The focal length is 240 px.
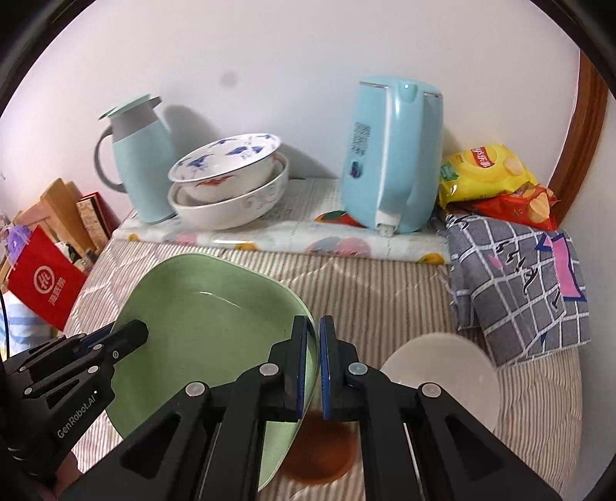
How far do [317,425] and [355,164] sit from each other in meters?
0.292

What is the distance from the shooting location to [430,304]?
25.8cm

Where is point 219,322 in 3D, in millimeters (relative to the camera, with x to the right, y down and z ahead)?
(-65, 41, 152)

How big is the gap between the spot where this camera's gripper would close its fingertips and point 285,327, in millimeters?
22

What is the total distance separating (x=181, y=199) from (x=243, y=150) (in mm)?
148

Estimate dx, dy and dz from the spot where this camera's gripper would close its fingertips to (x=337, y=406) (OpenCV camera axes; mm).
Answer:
(6, 9, -65)

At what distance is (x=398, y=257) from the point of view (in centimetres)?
28.5

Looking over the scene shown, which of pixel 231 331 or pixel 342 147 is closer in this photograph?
pixel 231 331

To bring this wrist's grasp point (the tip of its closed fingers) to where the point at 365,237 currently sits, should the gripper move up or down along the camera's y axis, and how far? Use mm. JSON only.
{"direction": "up", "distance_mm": 67}

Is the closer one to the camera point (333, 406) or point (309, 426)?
point (333, 406)

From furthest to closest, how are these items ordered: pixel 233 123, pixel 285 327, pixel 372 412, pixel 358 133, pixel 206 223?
pixel 233 123, pixel 206 223, pixel 358 133, pixel 285 327, pixel 372 412

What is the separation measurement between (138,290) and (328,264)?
22.2 cm

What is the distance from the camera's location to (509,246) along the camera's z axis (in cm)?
22.0

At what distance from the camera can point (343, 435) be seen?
16.2 centimetres

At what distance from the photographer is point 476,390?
0.500 feet

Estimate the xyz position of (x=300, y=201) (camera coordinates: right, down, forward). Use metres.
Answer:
(-0.022, -0.102, 0.387)

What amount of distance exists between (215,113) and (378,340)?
452 mm

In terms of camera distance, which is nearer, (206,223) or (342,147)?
(206,223)

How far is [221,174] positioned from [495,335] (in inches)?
14.01

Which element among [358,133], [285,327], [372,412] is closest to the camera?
[372,412]

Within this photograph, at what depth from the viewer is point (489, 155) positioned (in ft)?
0.902

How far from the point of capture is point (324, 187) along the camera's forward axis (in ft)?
1.348

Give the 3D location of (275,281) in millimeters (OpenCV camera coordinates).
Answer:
(-22, 11, 134)

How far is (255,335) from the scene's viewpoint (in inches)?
5.73

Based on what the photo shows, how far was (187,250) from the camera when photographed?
0.337 m

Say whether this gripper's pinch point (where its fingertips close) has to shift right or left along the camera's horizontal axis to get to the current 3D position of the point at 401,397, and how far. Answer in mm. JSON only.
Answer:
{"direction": "right", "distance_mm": 28}

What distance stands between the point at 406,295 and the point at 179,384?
252 millimetres
